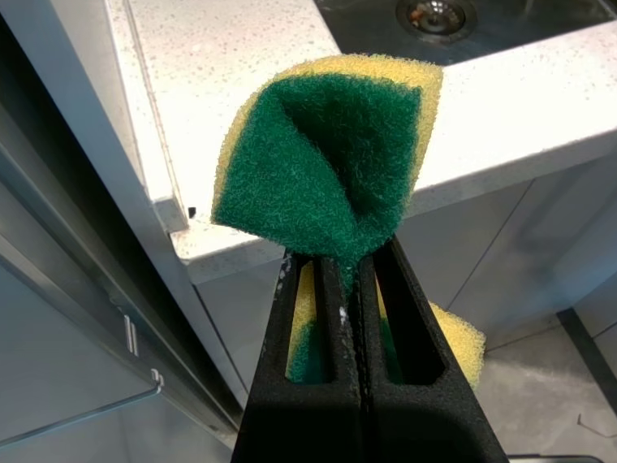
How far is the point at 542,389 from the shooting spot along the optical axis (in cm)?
116.0

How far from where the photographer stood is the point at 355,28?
0.775 metres

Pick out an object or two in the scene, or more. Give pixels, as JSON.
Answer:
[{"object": "sponge", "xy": [325, 154]}]

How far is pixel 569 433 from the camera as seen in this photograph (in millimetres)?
1118

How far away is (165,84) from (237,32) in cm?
7.6

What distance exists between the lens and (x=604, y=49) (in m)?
0.430

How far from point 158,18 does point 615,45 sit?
372 mm

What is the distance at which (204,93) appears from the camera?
1.316 ft

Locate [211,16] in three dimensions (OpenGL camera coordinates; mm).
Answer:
(-81, 178, -439)

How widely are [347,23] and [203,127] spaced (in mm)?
475

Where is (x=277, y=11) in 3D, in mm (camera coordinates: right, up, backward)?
(-27, 182, -441)

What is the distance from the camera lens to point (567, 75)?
416 millimetres

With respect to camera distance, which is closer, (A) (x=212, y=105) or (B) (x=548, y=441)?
(A) (x=212, y=105)

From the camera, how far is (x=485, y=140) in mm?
384

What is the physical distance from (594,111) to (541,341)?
36.93 inches

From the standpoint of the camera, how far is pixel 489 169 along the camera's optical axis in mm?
375
